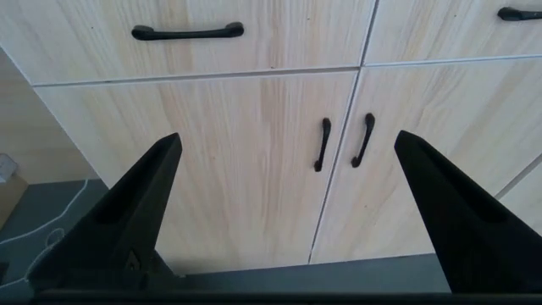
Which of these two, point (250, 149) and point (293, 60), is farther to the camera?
point (250, 149)

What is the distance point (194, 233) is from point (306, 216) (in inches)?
11.85

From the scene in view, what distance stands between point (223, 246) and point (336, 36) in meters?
0.660

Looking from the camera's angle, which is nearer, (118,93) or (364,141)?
(118,93)

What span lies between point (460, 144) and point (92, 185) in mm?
1313

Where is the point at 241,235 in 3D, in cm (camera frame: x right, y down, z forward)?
(-8.2, 23.4, 78.8)

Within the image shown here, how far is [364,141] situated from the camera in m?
0.536

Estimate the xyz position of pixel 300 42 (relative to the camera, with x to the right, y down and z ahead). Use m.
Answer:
(0.040, -0.149, 0.383)

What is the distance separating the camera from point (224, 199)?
2.101 ft

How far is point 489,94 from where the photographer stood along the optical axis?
52.6 centimetres

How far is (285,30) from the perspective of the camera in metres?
0.367

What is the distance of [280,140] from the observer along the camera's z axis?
0.518m

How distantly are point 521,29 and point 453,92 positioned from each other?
0.124m

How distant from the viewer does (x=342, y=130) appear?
523mm

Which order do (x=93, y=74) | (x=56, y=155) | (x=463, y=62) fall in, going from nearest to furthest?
(x=93, y=74), (x=463, y=62), (x=56, y=155)

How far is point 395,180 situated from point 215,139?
451 millimetres

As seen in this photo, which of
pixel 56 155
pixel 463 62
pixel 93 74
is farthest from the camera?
pixel 56 155

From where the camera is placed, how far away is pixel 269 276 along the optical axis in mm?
966

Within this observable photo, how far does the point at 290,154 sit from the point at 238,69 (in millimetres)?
215

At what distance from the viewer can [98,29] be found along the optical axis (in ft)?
1.084

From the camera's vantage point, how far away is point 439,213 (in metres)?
0.093

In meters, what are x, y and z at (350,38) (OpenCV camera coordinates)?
(0.111, -0.159, 0.392)
